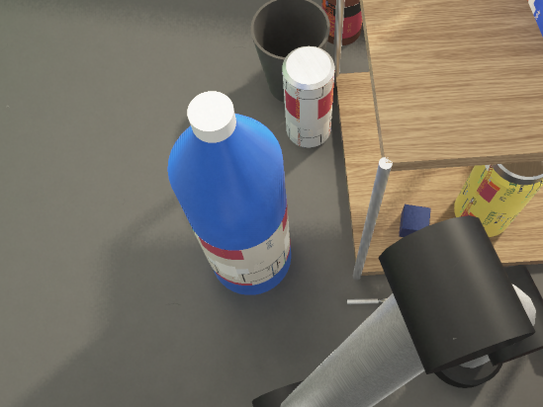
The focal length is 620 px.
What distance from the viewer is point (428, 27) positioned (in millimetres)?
455

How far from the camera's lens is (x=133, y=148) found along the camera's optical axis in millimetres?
748

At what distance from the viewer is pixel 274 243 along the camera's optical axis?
55.6cm

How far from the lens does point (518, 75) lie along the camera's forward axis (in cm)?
43.5

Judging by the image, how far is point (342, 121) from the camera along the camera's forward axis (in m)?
0.731

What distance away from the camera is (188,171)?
0.442 meters

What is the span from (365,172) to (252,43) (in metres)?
0.234

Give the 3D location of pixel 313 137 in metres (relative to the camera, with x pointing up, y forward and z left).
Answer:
(0.075, 0.708, -0.047)

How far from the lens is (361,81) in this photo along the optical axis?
0.750m

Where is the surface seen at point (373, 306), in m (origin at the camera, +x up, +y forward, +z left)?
(-0.109, 0.660, -0.107)

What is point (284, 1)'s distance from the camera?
2.256ft

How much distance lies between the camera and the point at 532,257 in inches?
25.84

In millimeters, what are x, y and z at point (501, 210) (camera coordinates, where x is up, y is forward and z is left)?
(-7, 591, -220)
